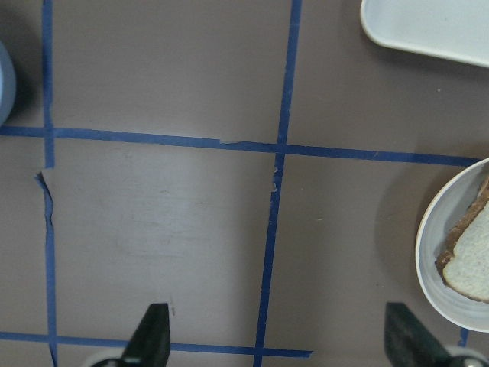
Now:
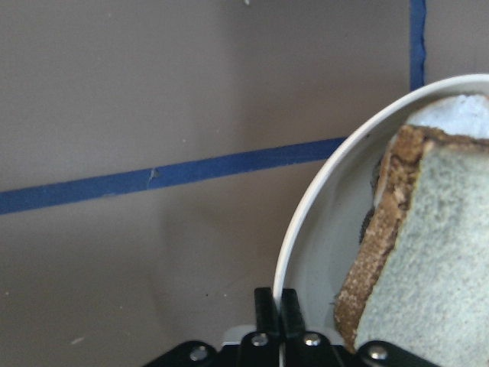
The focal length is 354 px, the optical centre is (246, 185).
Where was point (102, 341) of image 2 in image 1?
[335, 226]
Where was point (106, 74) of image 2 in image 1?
[377, 117]
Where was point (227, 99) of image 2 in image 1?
[420, 136]
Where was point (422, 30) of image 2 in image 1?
out of view
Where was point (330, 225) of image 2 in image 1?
[450, 202]
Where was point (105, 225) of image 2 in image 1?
[355, 176]
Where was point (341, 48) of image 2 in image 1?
[475, 125]
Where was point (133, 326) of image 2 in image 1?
[349, 224]
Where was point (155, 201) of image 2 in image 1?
[377, 172]
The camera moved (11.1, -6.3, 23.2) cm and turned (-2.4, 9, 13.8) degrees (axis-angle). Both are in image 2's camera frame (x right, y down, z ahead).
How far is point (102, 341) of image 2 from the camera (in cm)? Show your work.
In image 1: (335, 226)
Lens distortion: small
Corrected for the turn = (335, 226) rotated by (2.4, -9, -13.8) degrees = (283, 195)
Disparity in x = 283 - 102 = 181 px
Pixels from centre = 283 - 246 = 37 px
Depth = (focal length * move right - pixels from centre * move ahead) / disparity = (354 * 11.1 - 37 * 23.2) / 181 = (3929.4 - 858.4) / 181 = 3071 / 181 = 17.0 cm
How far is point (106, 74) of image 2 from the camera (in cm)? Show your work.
In image 1: (377, 117)
Lens distortion: small
Corrected for the turn = (377, 117) rotated by (2.4, -9, -13.8) degrees = (298, 83)
Disparity in x = 298 - 106 = 192 px
Pixels from centre = 298 - 246 = 52 px
Depth = (focal length * move right - pixels from centre * move ahead) / disparity = (354 * 11.1 - 52 * 23.2) / 192 = (3929.4 - 1206.4) / 192 = 2723 / 192 = 14.2 cm
